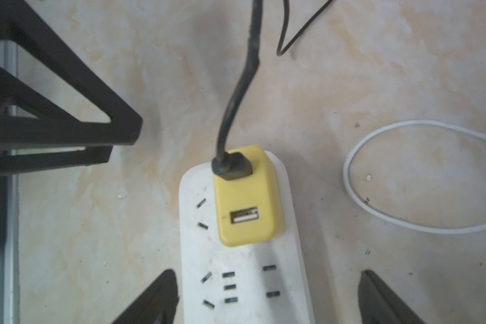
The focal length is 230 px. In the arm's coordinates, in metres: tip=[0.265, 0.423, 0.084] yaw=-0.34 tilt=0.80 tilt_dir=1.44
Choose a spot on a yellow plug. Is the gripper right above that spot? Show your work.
Yellow plug: at (248, 204)
Spot straight below the gripper: (285, 253)
Error right in the image ≈ -0.010 m
Error up in the image ≈ 0.023 m
Image right, in the arm's axes = (cos(yaw), sin(yaw)) = (cos(-0.34), sin(-0.34)) = (0.943, -0.333)
Image up, in the arm's axes = (-sin(yaw), cos(yaw)) = (0.333, 0.943)
Move = error right × image right + error up × image up = -0.010 × (0.943, -0.333) + 0.023 × (0.333, 0.943) = (-0.002, 0.025) m
New position = tip + move = (0.265, 0.423) + (-0.002, 0.025) = (0.263, 0.448) m
Distance to move = √((-0.002)² + 0.025²) = 0.025 m
Lined up (within 0.02 m)? 0.025 ≥ 0.02, so no
